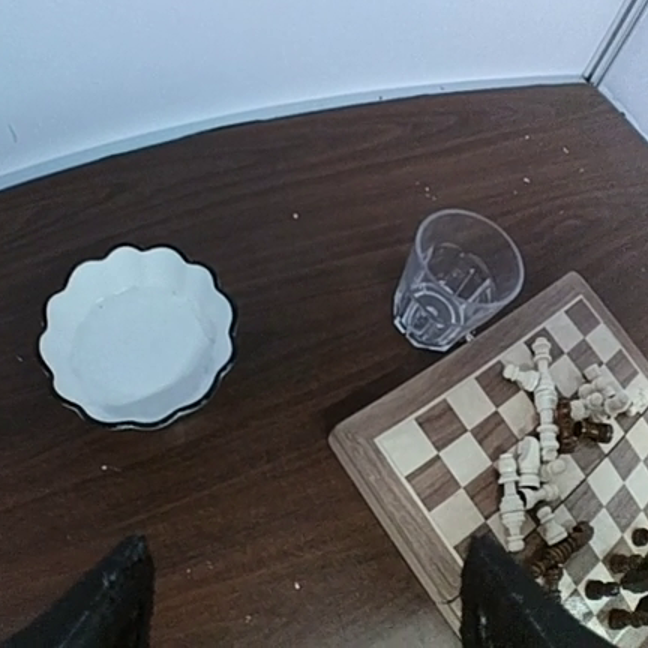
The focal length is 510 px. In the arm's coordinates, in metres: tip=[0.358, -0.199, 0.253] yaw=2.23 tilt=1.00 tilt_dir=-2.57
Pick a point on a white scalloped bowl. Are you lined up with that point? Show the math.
White scalloped bowl: pixel (135, 347)
Spot straight below the gripper: (256, 581)
Gap right in the picture ~ -0.098 m
Gap up in the picture ~ 0.158 m
Picture right, in the arm's axes = (cos(yaw), sin(yaw)) = (cos(2.23), sin(2.23)) = (-0.612, 0.790)
Picture up, in the arm's axes = (-sin(yaw), cos(yaw)) = (-0.790, -0.612)
Move = gap right * picture right + gap up * picture up = -0.098 * (-0.612, 0.790) + 0.158 * (-0.790, -0.612) = (-0.065, -0.174) m
New position = tip + move = (0.358, -0.199) + (-0.065, -0.174) = (0.293, -0.373) m
Distance to move = sqrt((-0.065)**2 + (-0.174)**2) = 0.186 m
Lined up (within 0.02 m)? 0.186 >= 0.02, so no
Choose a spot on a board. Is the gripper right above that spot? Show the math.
Board: pixel (419, 452)
Spot straight below the gripper: (256, 581)
Gap right in the picture ~ 0.107 m
Gap up in the picture ~ 0.087 m
Picture right, in the arm's axes = (cos(yaw), sin(yaw)) = (cos(2.23), sin(2.23)) = (-0.612, 0.790)
Picture up, in the arm's axes = (-sin(yaw), cos(yaw)) = (-0.790, -0.612)
Move = gap right * picture right + gap up * picture up = 0.107 * (-0.612, 0.790) + 0.087 * (-0.790, -0.612) = (-0.134, 0.031) m
New position = tip + move = (0.358, -0.199) + (-0.134, 0.031) = (0.224, -0.168) m
Distance to move = sqrt((-0.134)**2 + 0.031**2) = 0.138 m
Lined up (within 0.02 m)? 0.138 >= 0.02, so no
